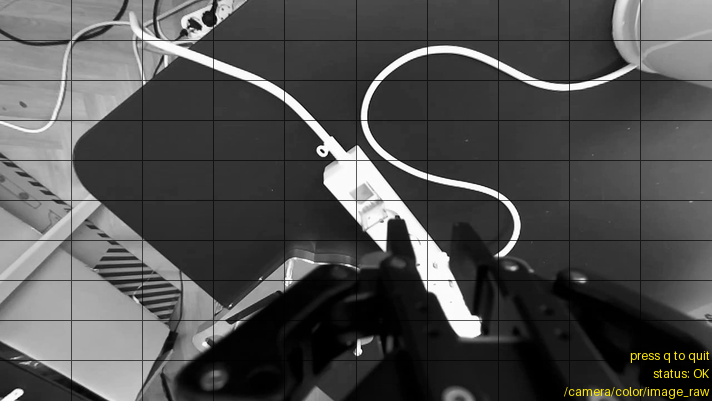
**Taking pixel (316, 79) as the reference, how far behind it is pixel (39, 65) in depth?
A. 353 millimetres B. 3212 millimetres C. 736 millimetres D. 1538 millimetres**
C

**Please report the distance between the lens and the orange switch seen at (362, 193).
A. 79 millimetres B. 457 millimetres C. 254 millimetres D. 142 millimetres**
B

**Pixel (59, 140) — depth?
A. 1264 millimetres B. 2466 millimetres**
A

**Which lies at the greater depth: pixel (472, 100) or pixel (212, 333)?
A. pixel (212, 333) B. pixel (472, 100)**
A

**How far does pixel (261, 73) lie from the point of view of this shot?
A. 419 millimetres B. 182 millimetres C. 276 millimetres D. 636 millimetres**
A

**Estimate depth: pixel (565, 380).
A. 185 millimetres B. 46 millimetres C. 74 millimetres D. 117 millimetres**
C

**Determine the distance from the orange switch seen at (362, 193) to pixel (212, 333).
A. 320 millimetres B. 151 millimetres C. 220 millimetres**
A

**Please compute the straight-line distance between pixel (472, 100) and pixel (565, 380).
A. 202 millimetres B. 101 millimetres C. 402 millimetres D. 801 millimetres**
C

